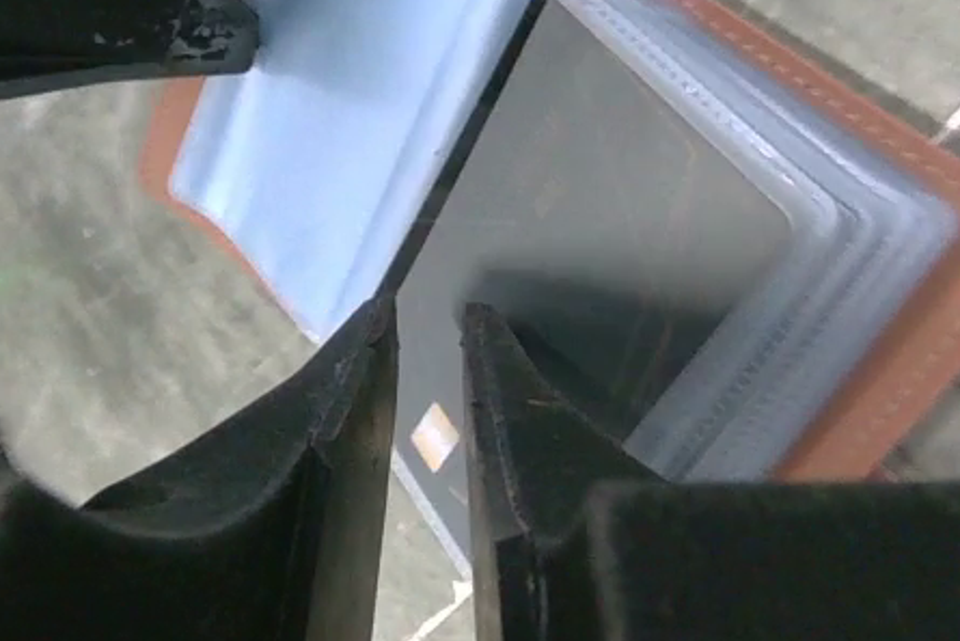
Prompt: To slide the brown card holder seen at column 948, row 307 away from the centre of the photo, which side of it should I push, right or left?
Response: left

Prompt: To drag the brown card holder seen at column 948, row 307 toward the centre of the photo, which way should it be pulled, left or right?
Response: left

